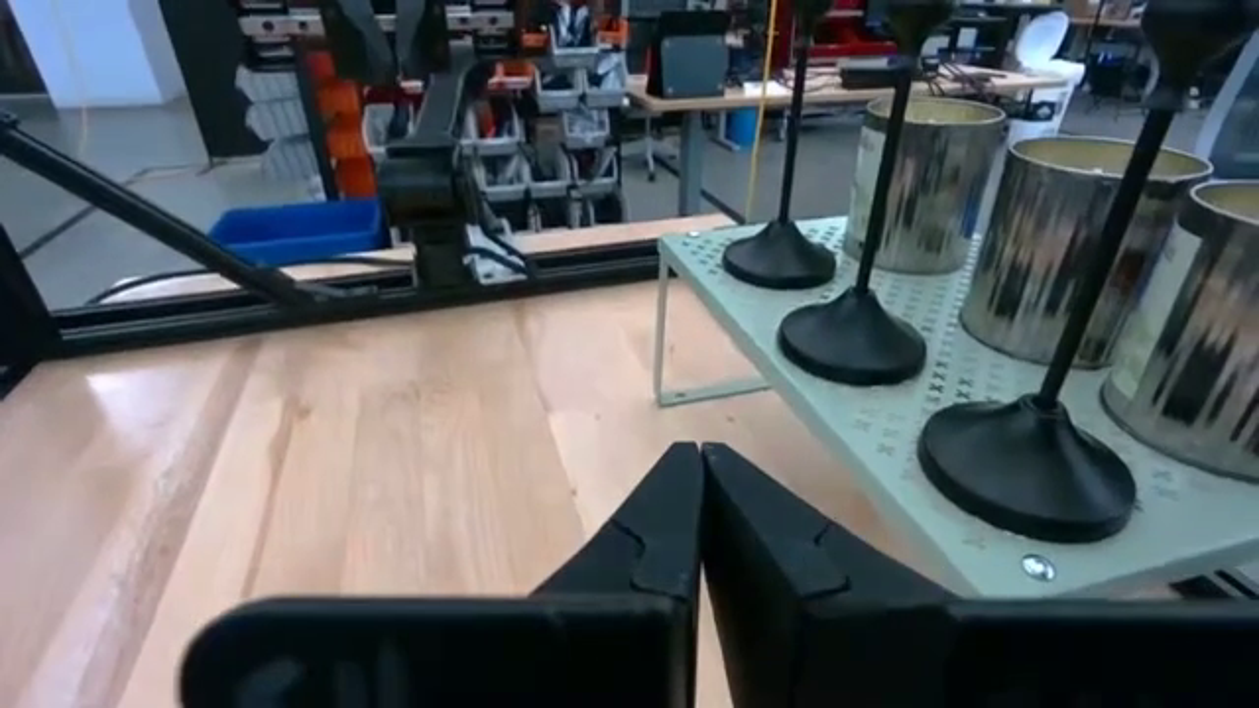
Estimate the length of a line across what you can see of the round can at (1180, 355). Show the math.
True span ~ 9.0 cm
Edge pixels: (1180, 211), (1180, 459)
Span in the image = 459 - 211 = 248 px
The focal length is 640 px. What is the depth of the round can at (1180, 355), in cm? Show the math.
Distance = focal length * true span / span in the image = 640 * 9.0 / 248 = 23.2 cm
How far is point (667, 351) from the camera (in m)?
0.57
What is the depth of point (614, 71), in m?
2.12
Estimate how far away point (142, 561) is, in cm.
36.6
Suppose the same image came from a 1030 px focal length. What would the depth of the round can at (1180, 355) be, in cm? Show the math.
Distance = focal length * true span / span in the image = 1030 * 9.0 / 248 = 37.4 cm
